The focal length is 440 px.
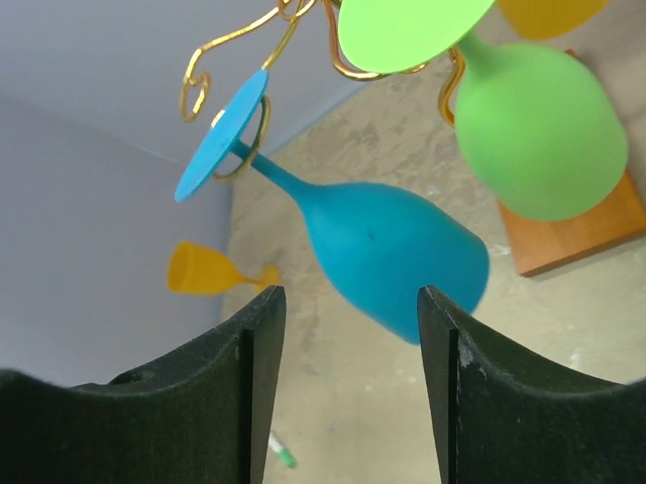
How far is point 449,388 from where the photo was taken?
0.100m

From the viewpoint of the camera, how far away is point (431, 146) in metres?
0.577

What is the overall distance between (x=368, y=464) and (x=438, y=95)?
48.8cm

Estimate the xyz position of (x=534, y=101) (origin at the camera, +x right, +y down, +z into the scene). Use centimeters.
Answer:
(9.6, -6.4, 19.2)

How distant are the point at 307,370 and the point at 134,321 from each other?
1.209 feet

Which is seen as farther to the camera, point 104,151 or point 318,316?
point 104,151

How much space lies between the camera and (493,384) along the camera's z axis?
6.9cm

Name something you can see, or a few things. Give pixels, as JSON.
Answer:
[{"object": "green glass", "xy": [537, 131]}, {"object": "blue glass", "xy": [394, 247]}]

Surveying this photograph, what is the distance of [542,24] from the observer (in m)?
0.275

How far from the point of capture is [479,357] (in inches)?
3.26

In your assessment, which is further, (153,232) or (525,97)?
(153,232)

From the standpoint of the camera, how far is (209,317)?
927 mm

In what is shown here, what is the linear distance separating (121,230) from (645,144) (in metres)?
0.839

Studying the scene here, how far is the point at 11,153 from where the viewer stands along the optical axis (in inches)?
31.00

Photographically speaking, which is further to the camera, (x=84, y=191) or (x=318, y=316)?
(x=84, y=191)

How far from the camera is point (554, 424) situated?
47 millimetres

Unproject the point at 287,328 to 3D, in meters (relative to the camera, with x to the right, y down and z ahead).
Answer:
(-0.057, 0.141, 0.723)

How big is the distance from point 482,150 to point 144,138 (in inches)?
33.44
